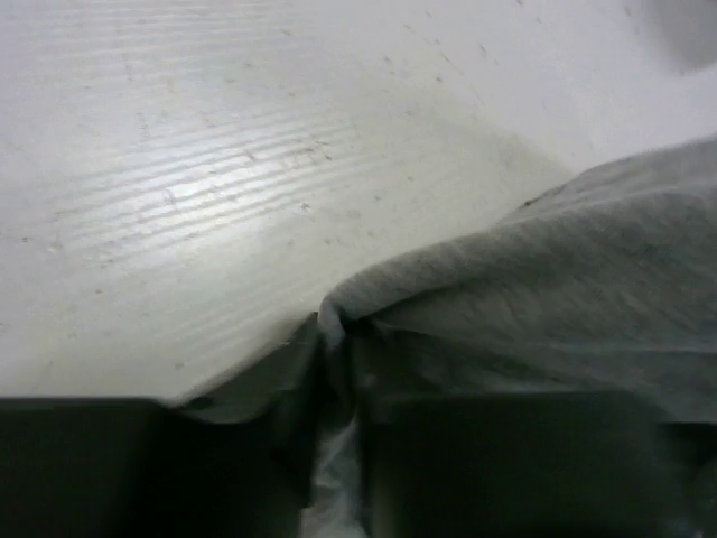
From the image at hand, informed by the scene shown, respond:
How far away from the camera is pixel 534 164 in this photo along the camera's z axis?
218 mm

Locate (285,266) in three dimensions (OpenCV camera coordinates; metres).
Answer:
(-0.022, -0.003, 0.150)

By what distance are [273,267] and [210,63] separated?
0.070 m

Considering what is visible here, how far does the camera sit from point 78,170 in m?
0.123

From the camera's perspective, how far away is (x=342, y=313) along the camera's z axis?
0.474ft

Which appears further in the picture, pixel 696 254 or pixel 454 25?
pixel 454 25

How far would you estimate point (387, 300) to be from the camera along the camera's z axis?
14.0 cm

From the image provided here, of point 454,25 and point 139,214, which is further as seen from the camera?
point 454,25

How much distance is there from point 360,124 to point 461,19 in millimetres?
83

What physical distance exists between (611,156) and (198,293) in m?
0.242

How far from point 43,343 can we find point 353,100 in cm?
13.1

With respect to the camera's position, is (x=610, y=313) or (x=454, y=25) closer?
(x=610, y=313)

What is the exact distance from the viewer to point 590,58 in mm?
249

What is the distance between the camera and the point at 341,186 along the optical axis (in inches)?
6.42

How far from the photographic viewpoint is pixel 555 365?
132mm

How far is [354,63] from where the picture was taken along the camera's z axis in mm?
171

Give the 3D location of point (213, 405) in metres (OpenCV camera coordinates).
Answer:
(-0.023, 0.021, 0.072)

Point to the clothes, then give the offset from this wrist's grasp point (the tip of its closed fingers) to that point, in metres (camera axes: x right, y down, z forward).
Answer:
(560, 280), offset (0.063, -0.015, -0.030)
